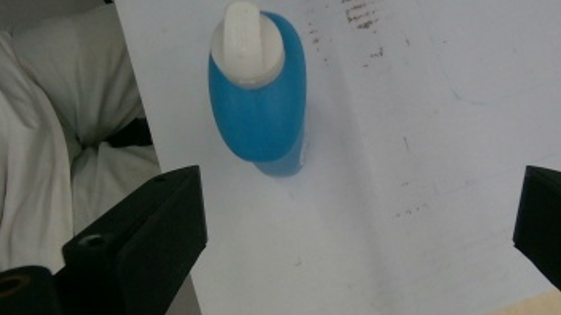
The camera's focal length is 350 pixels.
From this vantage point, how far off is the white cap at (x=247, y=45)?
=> About 14.9 centimeters
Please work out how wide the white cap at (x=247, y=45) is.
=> About 3.2 centimeters
